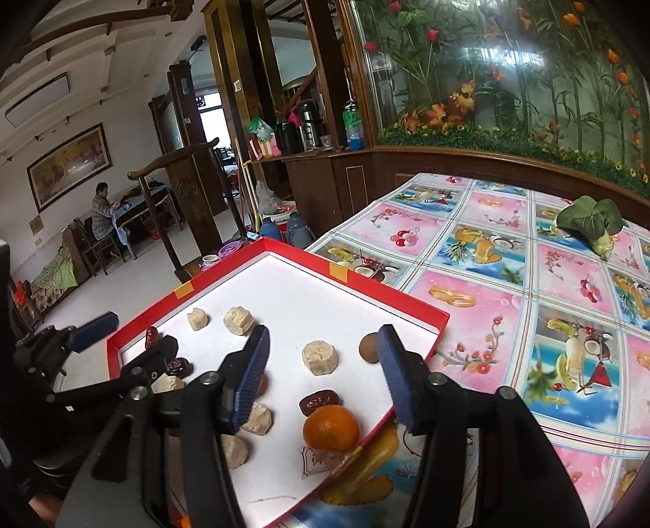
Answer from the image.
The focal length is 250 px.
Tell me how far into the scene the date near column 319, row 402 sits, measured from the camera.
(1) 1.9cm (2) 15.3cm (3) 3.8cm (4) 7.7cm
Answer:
2
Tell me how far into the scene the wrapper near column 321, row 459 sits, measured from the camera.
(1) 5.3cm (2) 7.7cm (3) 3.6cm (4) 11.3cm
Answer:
4
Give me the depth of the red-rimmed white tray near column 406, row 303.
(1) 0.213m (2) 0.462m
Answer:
1
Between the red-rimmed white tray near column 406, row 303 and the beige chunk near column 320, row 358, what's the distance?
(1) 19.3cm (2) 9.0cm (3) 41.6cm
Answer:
2
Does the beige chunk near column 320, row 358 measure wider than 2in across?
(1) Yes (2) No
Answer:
2
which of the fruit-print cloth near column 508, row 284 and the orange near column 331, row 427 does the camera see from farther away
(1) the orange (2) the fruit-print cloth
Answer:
2
